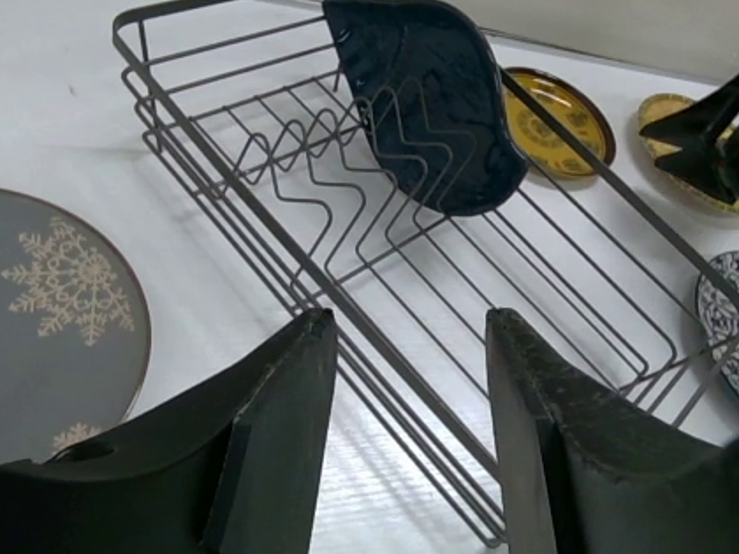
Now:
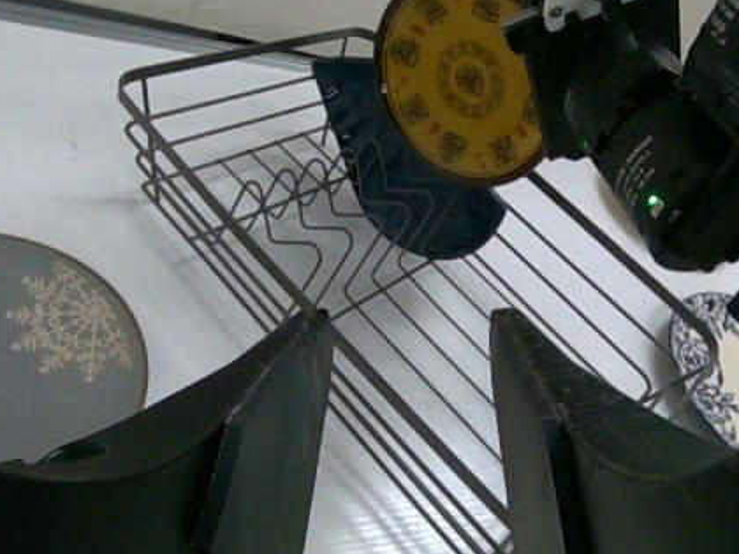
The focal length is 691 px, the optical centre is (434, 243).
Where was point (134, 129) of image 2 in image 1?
[131, 76]
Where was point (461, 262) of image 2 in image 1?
[480, 219]
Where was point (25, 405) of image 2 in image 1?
[23, 370]
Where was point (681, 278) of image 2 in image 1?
[711, 234]
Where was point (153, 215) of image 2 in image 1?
[155, 166]
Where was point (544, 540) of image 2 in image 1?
on the gripper
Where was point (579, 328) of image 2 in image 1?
[601, 288]
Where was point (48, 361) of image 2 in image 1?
[46, 323]
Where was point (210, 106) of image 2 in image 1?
[216, 48]
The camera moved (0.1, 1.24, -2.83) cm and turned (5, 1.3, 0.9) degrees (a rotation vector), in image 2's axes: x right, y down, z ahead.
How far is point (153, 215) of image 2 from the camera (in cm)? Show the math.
In image 1: (155, 166)
Lens distortion: small
With the camera's turn undone = (155, 166) rotated by (-5, -1.3, -0.9) degrees = (138, 231)
Shift in y = 231 - 215 = 16 px
Pixels from centre = 231 - 243 = -12 px
Depth = (focal length * move down - pixels from centre * move ahead) / shift = (691 * 1.24 - (-12) * (-2.83)) / 16 = (856.84 - 33.96) / 16 = 822.88 / 16 = 51.4 cm
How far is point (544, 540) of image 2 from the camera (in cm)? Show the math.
In image 1: it moves with the camera, so can't triangulate
Estimated depth ~ 8.2 cm
